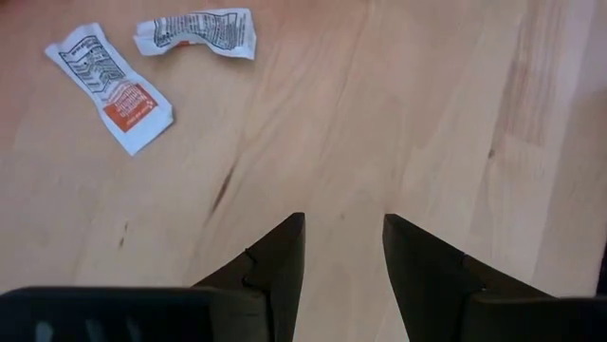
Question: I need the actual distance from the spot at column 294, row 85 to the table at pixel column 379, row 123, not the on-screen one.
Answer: 5.1 cm.

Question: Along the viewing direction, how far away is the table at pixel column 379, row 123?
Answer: 16.8 cm.

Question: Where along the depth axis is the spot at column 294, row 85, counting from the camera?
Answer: 16.1 cm.

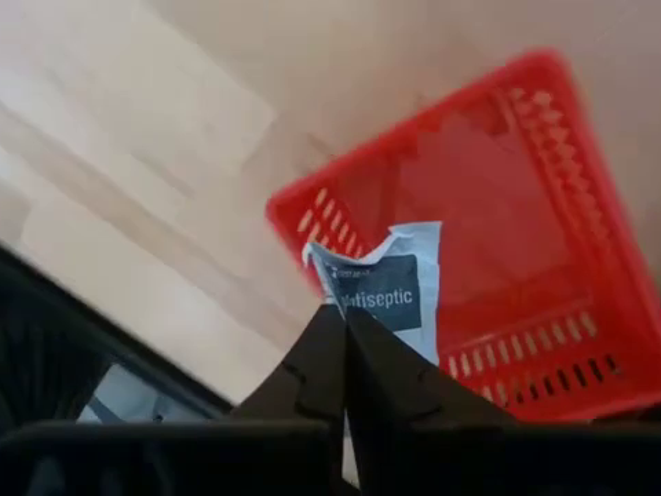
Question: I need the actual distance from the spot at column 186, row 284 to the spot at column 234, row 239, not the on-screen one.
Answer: 4.9 cm.

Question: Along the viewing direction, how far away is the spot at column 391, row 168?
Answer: 21.7 cm.

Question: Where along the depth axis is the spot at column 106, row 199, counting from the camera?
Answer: 25.1 cm.

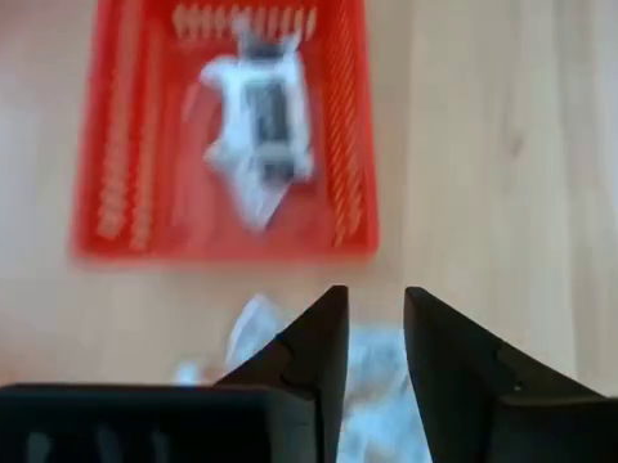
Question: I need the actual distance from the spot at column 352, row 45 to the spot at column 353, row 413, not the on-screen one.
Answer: 17.1 cm.

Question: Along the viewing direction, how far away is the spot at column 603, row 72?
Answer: 26.4 cm.

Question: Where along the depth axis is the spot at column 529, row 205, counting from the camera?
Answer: 23.1 cm.

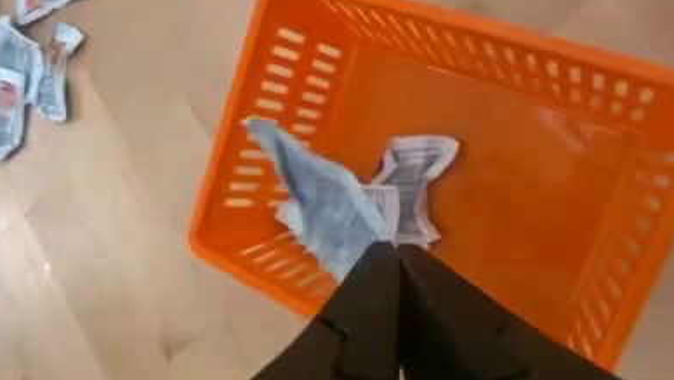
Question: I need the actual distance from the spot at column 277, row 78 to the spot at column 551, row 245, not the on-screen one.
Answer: 12.6 cm.

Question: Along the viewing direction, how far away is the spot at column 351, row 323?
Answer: 7.1 cm.

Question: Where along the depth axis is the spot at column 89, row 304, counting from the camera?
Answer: 33.0 cm.

